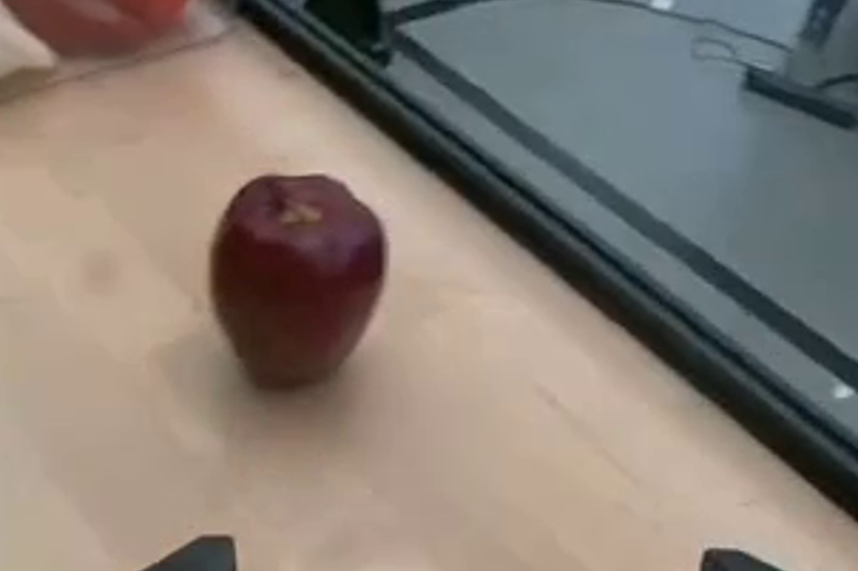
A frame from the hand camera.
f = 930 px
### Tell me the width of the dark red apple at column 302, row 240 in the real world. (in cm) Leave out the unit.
6.6

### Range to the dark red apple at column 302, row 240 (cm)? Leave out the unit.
33.7

